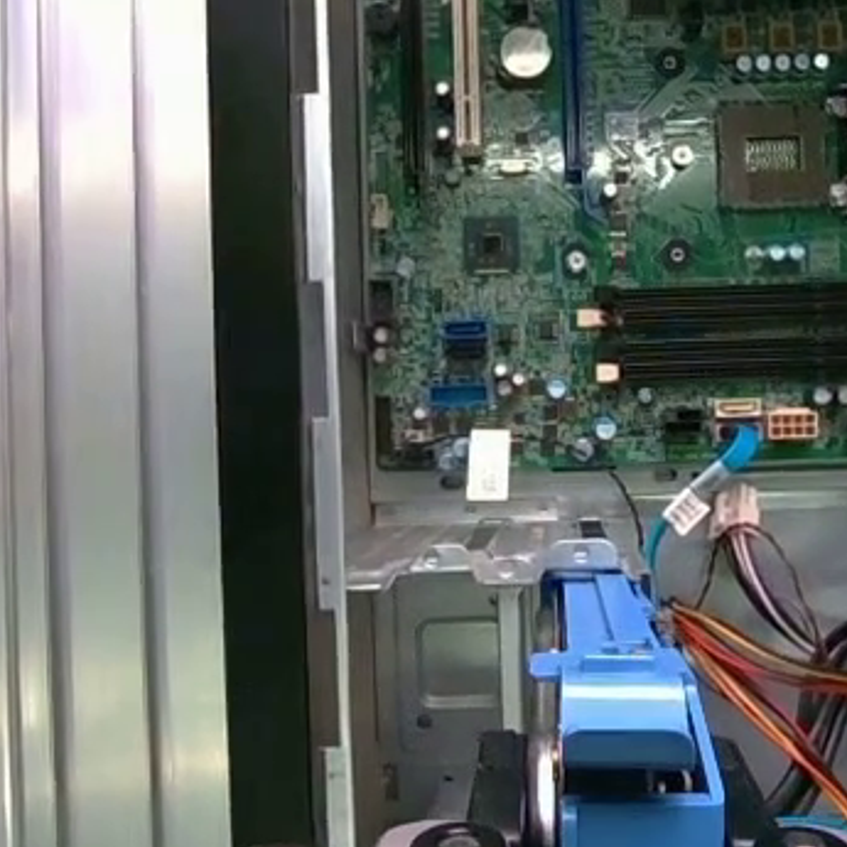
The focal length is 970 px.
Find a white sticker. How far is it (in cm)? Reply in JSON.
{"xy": [489, 443], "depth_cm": 31.9}
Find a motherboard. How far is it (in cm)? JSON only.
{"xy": [627, 263], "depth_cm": 37.4}
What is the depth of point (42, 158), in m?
0.40
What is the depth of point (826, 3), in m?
0.37
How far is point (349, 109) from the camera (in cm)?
37.4
